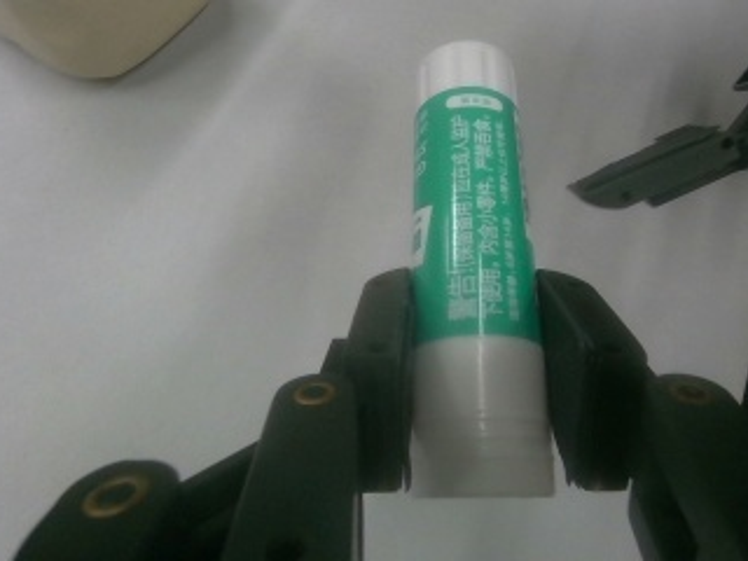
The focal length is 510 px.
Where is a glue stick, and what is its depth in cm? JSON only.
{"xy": [482, 456], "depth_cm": 7.4}
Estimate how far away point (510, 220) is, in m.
0.087
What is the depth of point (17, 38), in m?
0.178
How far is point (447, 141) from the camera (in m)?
0.094
